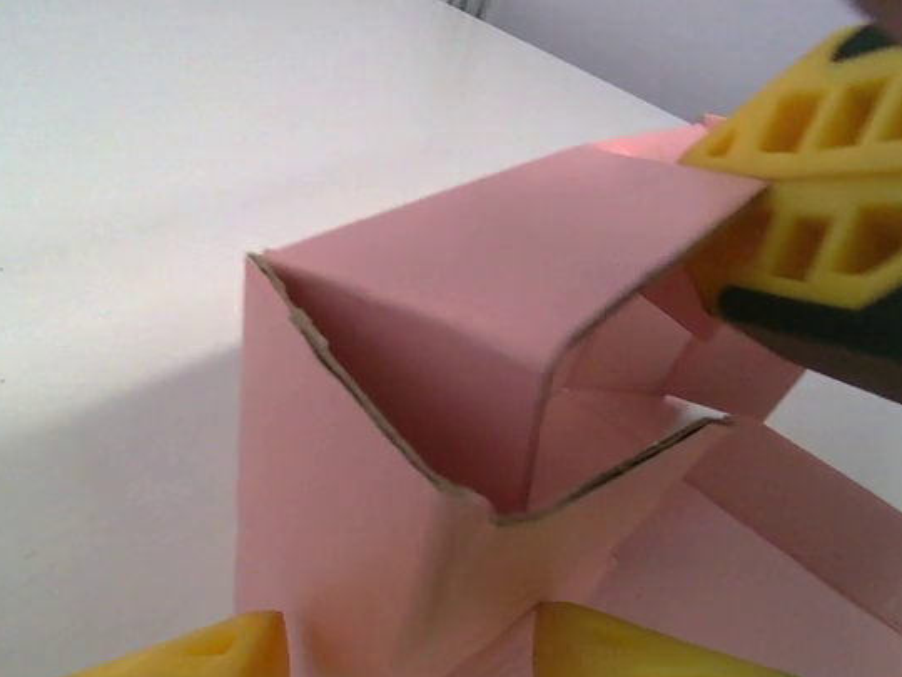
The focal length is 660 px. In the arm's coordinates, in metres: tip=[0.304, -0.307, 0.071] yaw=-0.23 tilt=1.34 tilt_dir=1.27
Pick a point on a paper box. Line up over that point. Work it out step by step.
Paper box: at (483, 365)
Going straight down, the gripper lands at: (401, 642)
Gap right in the picture: about -0.004 m
Gap up in the picture: about 0.009 m
Picture right, in the arm's axes = (cos(yaw), sin(yaw)) = (cos(-0.23), sin(-0.23)) = (0.974, -0.228)
Picture up, in the arm's axes = (-sin(yaw), cos(yaw)) = (0.228, 0.974)
Move = gap right * picture right + gap up * picture up = -0.004 * (0.974, -0.228) + 0.009 * (0.228, 0.974) = (-0.002, 0.010) m
New position = tip + move = (0.304, -0.307) + (-0.002, 0.010) = (0.302, -0.297) m
Length of the move = sqrt((-0.002)^2 + 0.010^2) = 0.010 m
Already lined up (within 0.02 m)? 0.010 < 0.02, so yes
